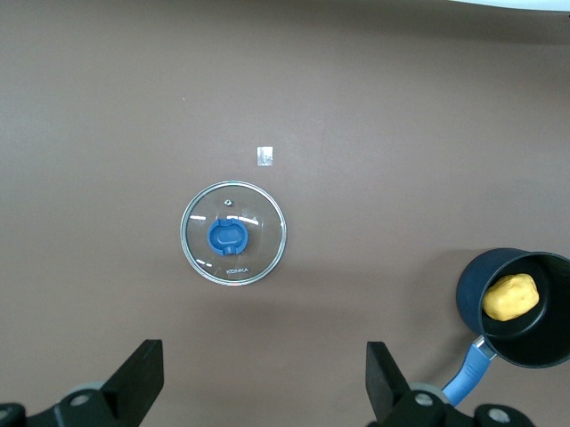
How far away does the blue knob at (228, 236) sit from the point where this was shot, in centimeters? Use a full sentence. The blue knob at (228, 236) appears at a camera distance of 51.9 centimeters.
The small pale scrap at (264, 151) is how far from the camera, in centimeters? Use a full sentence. The range from the camera to the small pale scrap at (264, 151) is 55.7 centimeters.
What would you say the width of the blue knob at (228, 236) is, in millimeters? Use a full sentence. The blue knob at (228, 236) is approximately 60 millimeters in width.
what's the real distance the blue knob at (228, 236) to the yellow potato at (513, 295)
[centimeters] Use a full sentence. The yellow potato at (513, 295) lies at a distance from the blue knob at (228, 236) of about 43.8 centimeters.
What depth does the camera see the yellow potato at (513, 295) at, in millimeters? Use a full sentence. The range from the camera to the yellow potato at (513, 295) is 514 millimeters.
